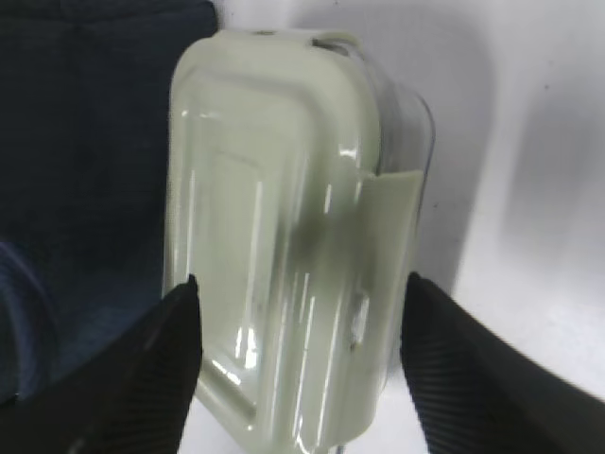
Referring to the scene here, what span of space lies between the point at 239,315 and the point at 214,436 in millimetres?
209

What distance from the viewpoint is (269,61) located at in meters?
0.134

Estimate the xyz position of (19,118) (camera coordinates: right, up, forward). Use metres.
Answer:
(-0.116, 0.037, 0.190)

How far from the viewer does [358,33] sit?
18.5cm

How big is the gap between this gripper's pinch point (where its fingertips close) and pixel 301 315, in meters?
0.012

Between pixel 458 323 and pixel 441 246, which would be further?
pixel 441 246

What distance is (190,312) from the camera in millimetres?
106

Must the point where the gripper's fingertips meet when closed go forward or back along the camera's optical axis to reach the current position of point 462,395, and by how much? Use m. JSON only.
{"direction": "back", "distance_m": 0.041}

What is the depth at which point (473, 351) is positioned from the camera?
8.2 centimetres

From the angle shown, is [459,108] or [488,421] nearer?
[488,421]

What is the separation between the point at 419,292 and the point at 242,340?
2.91 inches

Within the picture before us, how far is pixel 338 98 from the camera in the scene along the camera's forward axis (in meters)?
0.118

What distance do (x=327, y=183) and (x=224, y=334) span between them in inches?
2.98

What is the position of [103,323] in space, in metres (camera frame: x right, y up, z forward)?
(-0.096, -0.055, 0.223)

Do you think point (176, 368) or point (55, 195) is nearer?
point (176, 368)

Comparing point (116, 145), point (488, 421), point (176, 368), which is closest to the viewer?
point (488, 421)

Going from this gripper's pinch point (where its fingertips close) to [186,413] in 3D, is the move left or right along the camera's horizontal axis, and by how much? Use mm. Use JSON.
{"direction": "left", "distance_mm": 26}

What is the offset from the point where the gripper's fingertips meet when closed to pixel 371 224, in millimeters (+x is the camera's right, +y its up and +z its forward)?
(19, 21, 2)

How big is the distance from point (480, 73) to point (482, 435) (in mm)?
115

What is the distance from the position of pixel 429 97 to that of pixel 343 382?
100 millimetres

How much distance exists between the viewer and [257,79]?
0.137 m

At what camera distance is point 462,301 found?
0.164 meters

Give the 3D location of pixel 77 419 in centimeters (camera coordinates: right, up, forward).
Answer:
(-3.1, -2.8, 6.3)

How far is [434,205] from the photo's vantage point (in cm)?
16.8

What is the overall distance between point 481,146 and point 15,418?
0.463 ft

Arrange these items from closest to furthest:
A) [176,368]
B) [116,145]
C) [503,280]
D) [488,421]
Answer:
1. [488,421]
2. [176,368]
3. [503,280]
4. [116,145]

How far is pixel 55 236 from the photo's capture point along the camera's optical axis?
20.2cm
